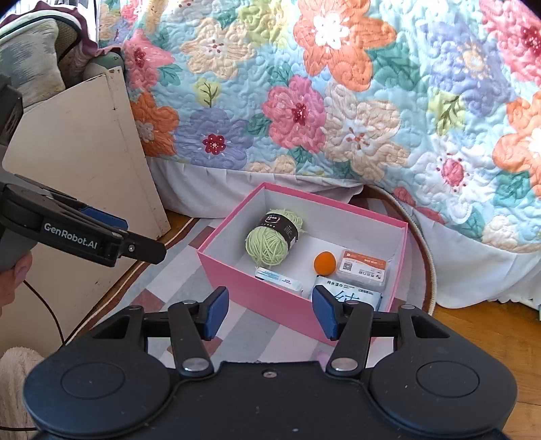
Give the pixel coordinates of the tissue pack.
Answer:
[352, 296]

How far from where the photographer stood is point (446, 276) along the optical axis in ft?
1.19

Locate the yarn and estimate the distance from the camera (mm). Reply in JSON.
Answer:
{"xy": [271, 244], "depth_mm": 428}

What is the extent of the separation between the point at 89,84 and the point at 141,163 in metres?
0.20

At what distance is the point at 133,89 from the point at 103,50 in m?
0.13

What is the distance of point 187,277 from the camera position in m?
0.47

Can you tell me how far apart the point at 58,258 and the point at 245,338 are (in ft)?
1.17

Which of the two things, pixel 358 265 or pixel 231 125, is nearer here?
pixel 358 265

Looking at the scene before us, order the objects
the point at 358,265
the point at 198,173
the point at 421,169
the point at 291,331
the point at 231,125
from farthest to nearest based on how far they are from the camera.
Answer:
the point at 198,173 > the point at 231,125 > the point at 358,265 > the point at 291,331 > the point at 421,169

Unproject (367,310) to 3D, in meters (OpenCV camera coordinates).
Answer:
(0.038, 0.030, 0.090)

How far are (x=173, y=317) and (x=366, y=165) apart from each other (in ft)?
1.25

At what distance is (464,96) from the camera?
21.6cm

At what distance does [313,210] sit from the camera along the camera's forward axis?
0.47 m

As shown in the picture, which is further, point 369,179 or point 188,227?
point 188,227

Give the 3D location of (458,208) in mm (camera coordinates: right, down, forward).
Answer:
(285, -39, 301)

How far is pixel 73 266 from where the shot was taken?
0.35 meters

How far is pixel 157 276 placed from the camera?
1.545ft

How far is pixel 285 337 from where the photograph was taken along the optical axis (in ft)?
1.23

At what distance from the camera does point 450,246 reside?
33.5cm
